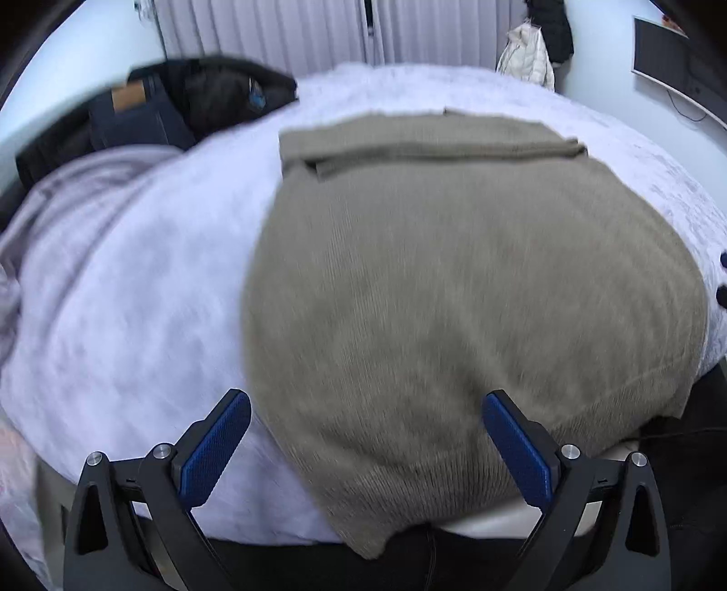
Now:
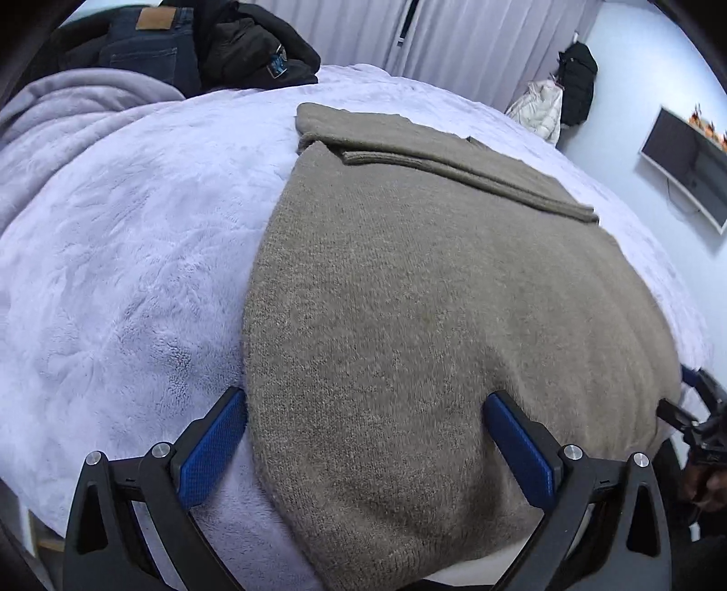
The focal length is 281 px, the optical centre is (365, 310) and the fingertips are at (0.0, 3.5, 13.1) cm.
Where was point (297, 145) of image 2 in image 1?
[280, 172]
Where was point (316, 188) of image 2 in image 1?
[295, 211]
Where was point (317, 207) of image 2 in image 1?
[296, 229]
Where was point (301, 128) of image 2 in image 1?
[282, 154]
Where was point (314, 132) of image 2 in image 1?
[292, 155]
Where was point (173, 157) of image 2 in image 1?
[184, 214]
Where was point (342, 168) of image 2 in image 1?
[321, 183]
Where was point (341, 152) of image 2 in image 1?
[319, 167]
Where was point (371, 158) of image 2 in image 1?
[348, 164]
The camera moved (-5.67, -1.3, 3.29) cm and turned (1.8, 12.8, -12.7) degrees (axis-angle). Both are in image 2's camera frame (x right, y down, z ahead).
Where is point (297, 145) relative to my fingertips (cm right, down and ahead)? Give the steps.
Match in image 1: (280, 172)
Lens distortion: large, but it has little effect on this depth
With the camera's turn undone = (280, 172) rotated by (-1.8, -12.8, 12.7) degrees = (243, 148)
Parallax in x = 243 − 297 = -54 px
Pixels from centre = 243 − 365 = -122 px
Depth = (focal length × move right − pixels from centre × move ahead) ÷ parallax = (281 × (-5.67) − (-122) × 3.29) ÷ (-54) = (-1593.27 − (-401.38)) ÷ (-54) = -1191.89 ÷ (-54) = 22.1 cm
Right of the camera ≈ -6.3 cm
Down from the camera ≈ -15.2 cm
Offset = (right, down, depth) − fingertips = (-6.3, -15.2, 22.1) − (0.0, 3.5, 13.1) = (-6.3, -18.7, 9.0) cm
Is that point where the fingertips would close? no
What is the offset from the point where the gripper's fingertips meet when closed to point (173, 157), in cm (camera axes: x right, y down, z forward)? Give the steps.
Match in image 1: (184, 214)
Lens distortion: too large to triangulate
Estimated depth ≈ 16.9 cm
Right of the camera ≈ -16.2 cm
Down from the camera ≈ -12.9 cm
Offset = (right, down, depth) − fingertips = (-16.2, -12.9, 16.9) − (0.0, 3.5, 13.1) = (-16.2, -16.4, 3.8) cm
Is that point where the fingertips would close? no
